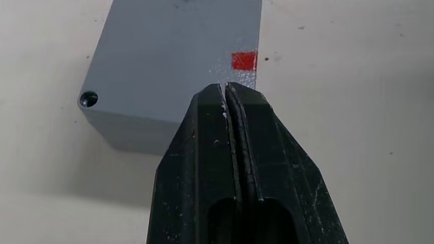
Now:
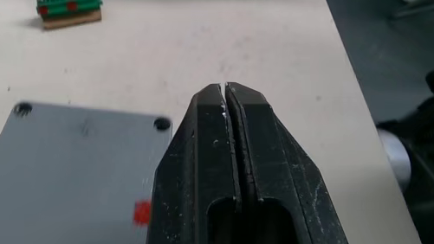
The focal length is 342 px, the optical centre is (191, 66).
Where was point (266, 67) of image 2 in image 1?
out of view
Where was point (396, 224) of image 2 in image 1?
out of view
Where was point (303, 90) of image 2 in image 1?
out of view
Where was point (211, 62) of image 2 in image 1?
out of view
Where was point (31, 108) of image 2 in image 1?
out of view
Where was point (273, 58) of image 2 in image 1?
out of view
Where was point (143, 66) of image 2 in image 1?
out of view
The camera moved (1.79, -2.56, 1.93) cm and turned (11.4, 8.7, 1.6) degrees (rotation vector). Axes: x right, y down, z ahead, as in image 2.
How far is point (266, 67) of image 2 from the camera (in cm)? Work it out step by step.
Same point in image 1: out of view, so can't triangulate
Depth ≈ 25.8 cm
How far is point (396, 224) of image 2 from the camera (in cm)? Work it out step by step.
Same point in image 1: out of view, so can't triangulate
Depth ≈ 19.1 cm
